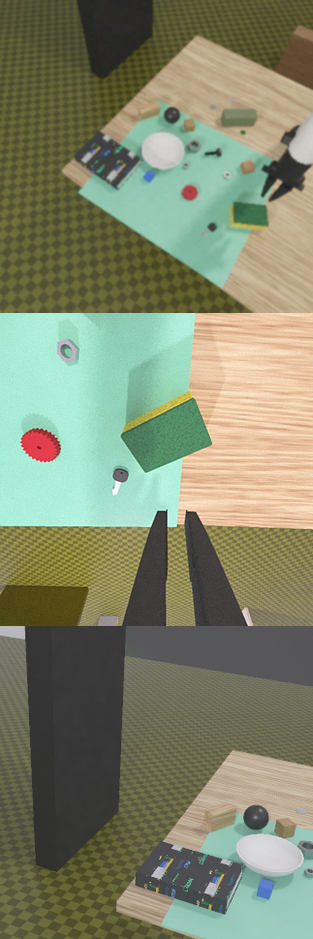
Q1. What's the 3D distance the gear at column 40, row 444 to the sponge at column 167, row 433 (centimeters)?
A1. about 17.7 cm

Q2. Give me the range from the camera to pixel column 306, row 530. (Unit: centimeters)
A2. about 151.3 cm

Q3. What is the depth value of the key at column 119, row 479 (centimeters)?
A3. about 30.6 cm

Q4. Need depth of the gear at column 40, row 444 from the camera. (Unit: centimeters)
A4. about 26.4 cm

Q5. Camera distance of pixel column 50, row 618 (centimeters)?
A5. about 186.4 cm

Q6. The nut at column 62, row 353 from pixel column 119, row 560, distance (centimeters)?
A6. about 189.9 cm

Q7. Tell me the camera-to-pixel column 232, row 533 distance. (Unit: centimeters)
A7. about 154.7 cm

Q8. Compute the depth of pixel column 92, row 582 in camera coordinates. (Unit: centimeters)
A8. about 205.1 cm

